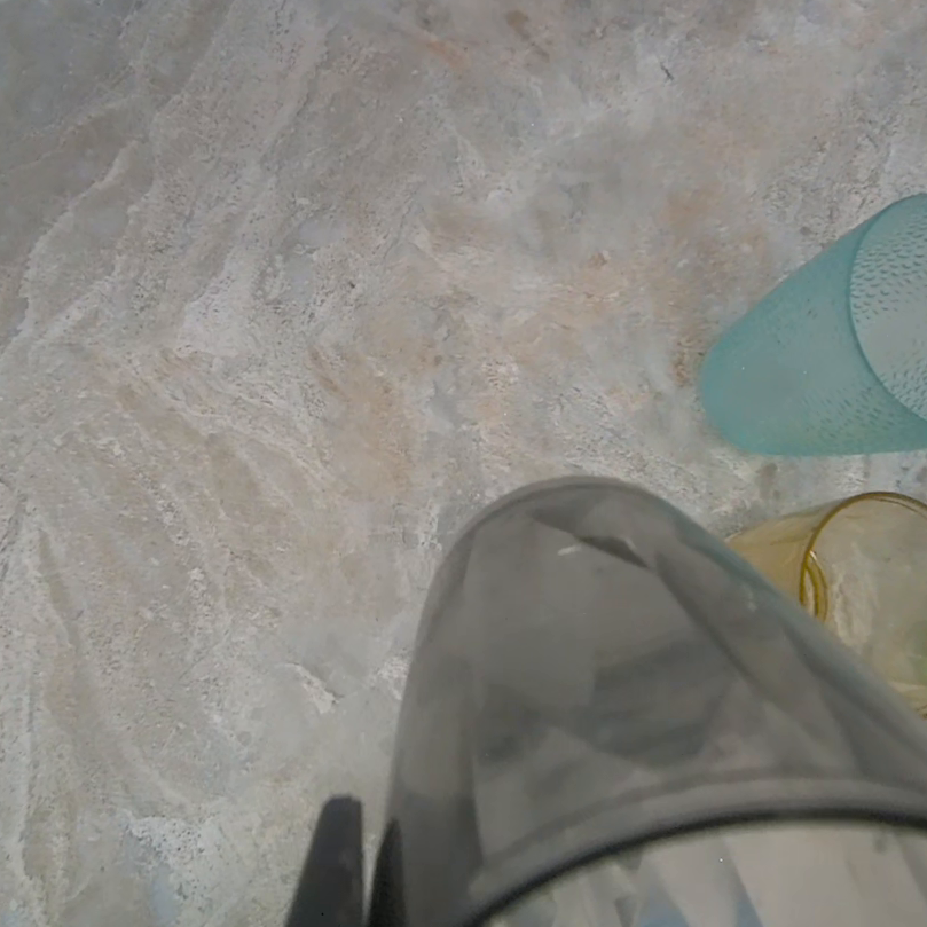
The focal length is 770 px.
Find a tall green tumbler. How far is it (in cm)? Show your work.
Position in the image: (896, 347)
Edge pixels: (864, 223), (892, 451)
Size in pixels = sqrt((892 - 864)^2 + (451 - 223)^2) = 230 px
Actual size: about 7.6 cm
Depth = focal length * actual size / size in pixels = 770 * 7.6 / 230 = 25.4 cm
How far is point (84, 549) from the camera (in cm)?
31.7
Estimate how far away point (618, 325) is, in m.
0.369
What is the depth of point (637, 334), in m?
0.370
